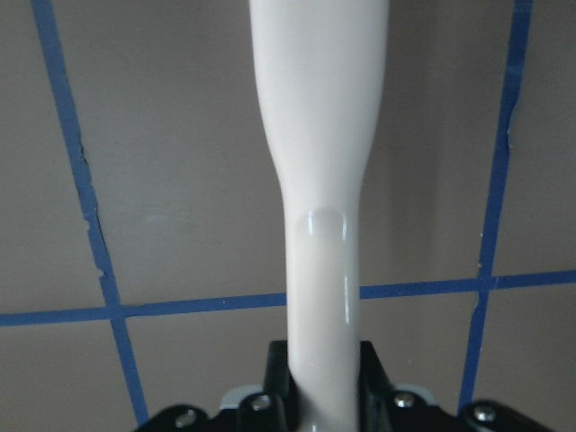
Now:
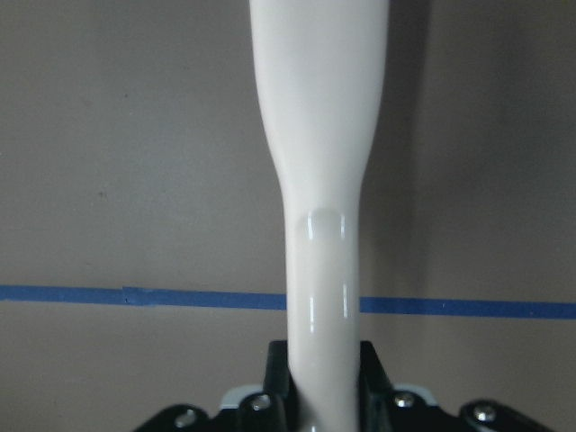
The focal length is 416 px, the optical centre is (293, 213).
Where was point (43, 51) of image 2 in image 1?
out of view
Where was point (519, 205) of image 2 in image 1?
[259, 220]
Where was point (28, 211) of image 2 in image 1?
out of view
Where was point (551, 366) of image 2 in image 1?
hidden
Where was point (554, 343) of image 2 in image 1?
hidden
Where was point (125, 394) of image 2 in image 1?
out of view
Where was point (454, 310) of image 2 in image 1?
[233, 305]
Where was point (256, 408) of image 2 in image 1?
on the gripper
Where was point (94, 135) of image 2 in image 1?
out of view
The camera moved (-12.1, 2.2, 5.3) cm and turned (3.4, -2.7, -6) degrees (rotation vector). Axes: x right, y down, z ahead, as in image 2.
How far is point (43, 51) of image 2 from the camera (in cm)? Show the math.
Match in image 1: out of view, so can't triangulate
Depth ≈ 18.9 cm
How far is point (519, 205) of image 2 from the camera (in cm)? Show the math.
Match in image 1: (259, 220)
Lens distortion: small
Without the rotation = (259, 220) rotated by (-3.4, 2.7, 6) degrees = (277, 242)
Shift in x = 277 - 519 = -242 px
Pixels from centre = 277 - 293 = -16 px
Depth = (focal length * move right - pixels from centre * move ahead) / shift = (416 * (-12.1) - (-16) * 5.3) / (-242) = (-5033.6 - (-84.8)) / (-242) = -4948.8 / (-242) = 20.4 cm
